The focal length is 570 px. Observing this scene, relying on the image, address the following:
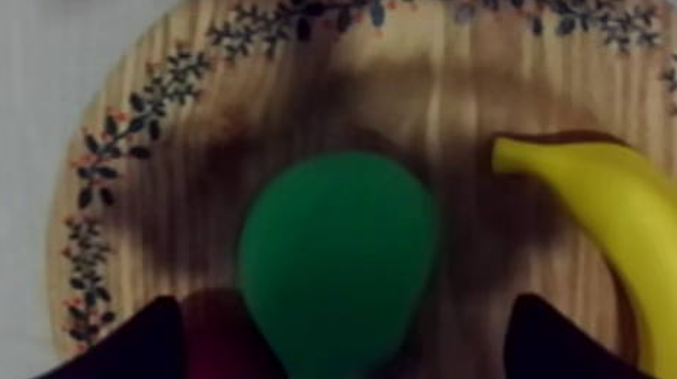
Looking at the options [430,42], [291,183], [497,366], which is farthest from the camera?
[497,366]

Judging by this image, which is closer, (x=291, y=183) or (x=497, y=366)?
(x=291, y=183)

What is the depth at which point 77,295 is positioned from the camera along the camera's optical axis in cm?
21.1

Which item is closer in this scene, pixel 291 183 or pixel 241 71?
pixel 291 183

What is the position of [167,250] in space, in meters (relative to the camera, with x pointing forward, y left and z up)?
(0.205, 0.064, -0.023)

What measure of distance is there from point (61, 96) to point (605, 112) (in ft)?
0.67

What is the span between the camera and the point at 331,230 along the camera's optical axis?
0.486 feet

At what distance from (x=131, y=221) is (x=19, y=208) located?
2.54 inches

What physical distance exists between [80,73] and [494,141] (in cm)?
15.8

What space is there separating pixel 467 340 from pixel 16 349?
211mm

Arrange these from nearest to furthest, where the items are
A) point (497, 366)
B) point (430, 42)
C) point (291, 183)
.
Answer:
point (291, 183)
point (430, 42)
point (497, 366)

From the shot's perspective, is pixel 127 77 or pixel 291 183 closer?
pixel 291 183

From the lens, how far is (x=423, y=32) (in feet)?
0.58

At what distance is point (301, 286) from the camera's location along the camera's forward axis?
0.494 feet

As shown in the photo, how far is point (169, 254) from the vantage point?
0.674ft

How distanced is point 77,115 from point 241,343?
0.362 ft

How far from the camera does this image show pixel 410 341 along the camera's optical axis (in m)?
0.20

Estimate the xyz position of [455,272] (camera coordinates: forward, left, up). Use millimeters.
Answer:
(197, -42, -30)

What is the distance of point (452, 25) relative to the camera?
0.17 m

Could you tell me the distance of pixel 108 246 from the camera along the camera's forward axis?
0.20 metres

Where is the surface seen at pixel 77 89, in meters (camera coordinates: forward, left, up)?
(0.204, 0.103, 0.039)

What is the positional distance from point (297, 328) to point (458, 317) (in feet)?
0.24

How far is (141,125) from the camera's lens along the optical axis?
0.19 metres
